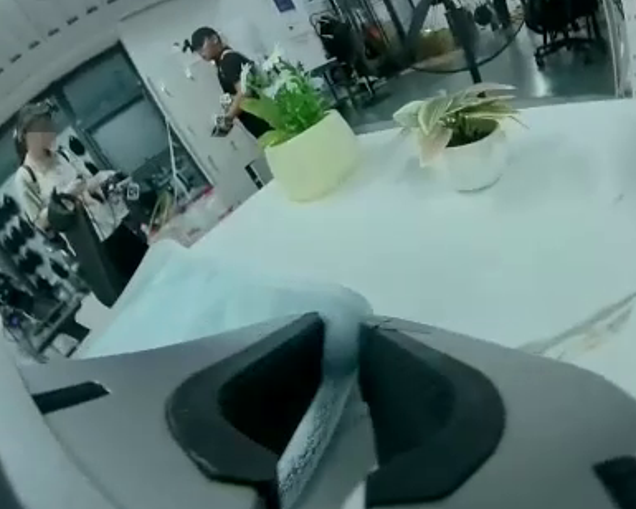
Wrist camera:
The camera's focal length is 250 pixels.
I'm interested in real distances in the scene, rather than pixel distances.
The vector from the point at [156, 223] to the point at [451, 220] has a length of 119.8 inches.
Of the point at [156, 223] and the point at [367, 189], the one farther from the camera is the point at [156, 223].
The picture puts the point at [316, 109] at a depth of 10.2 inches.
